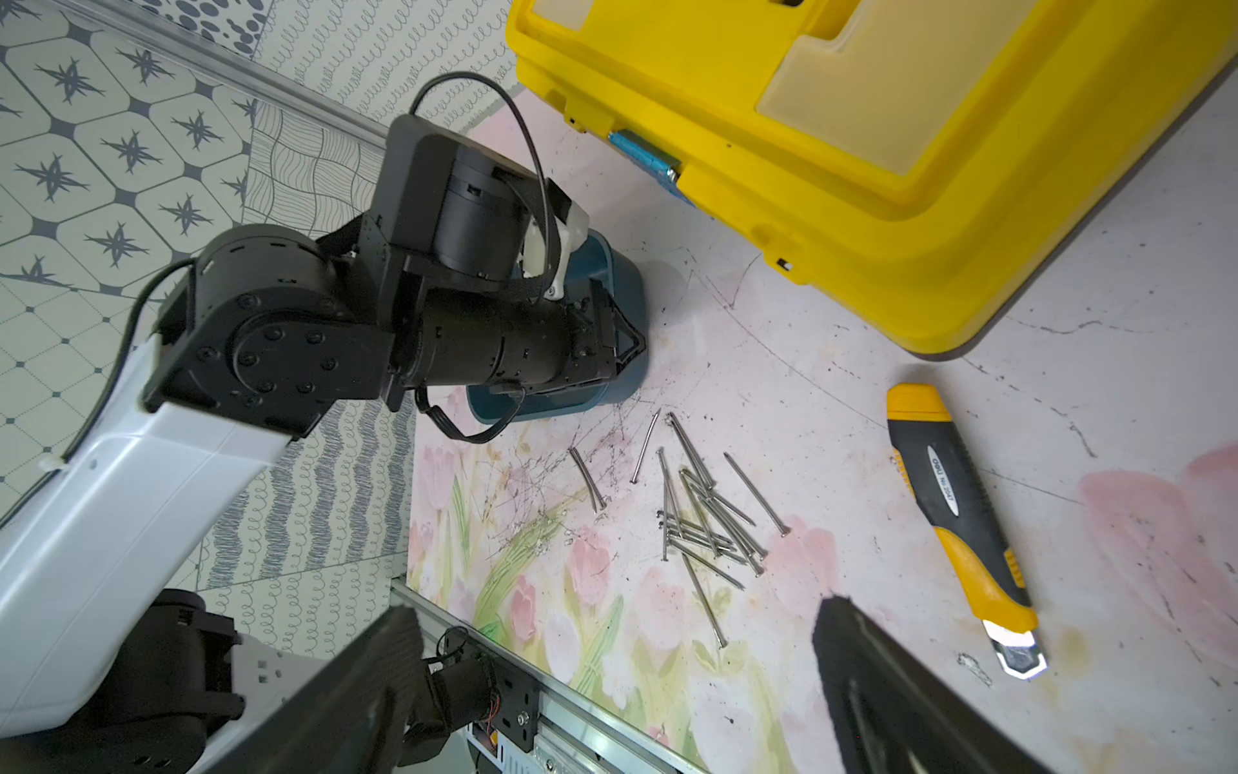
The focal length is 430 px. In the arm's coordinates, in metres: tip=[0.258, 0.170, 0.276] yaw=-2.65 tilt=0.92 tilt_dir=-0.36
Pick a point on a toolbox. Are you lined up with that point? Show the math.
Toolbox: pixel (904, 140)
Spot straight below the gripper: (874, 519)
Offset right in the picture ≈ 0.056 m
Offset up in the picture ≈ 0.131 m
Picture right, in the arm's axes = (cos(yaw), sin(yaw)) = (cos(-2.65), sin(-2.65)) = (-0.882, -0.472)
Picture up, in the arm's axes = (-sin(yaw), cos(yaw)) = (0.472, -0.882)
Move = offset right * picture right + offset up * picture up = 0.056 * (-0.882, -0.472) + 0.131 * (0.472, -0.882) = (0.012, -0.142) m
Goal = tip + move = (0.258, 0.170) + (0.012, -0.142) = (0.270, 0.028) m
Distance to move = sqrt(0.012^2 + (-0.142)^2) = 0.143 m
Lined up (within 0.02 m)? 0.143 >= 0.02, so no
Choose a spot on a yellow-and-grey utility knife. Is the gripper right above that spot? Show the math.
Yellow-and-grey utility knife: pixel (930, 453)
Spot straight below the gripper: (874, 519)
Offset right in the picture ≈ 0.037 m
Offset up in the picture ≈ 0.040 m
Picture right, in the arm's axes = (cos(yaw), sin(yaw)) = (cos(-2.65), sin(-2.65)) = (-0.882, -0.472)
Picture up, in the arm's axes = (-sin(yaw), cos(yaw)) = (0.472, -0.882)
Move = offset right * picture right + offset up * picture up = 0.037 * (-0.882, -0.472) + 0.040 * (0.472, -0.882) = (-0.014, -0.053) m
Goal = tip + move = (0.258, 0.170) + (-0.014, -0.053) = (0.244, 0.117) m
Distance to move = sqrt((-0.014)^2 + (-0.053)^2) = 0.055 m
Lined up (within 0.02 m)? 0.055 >= 0.02, so no
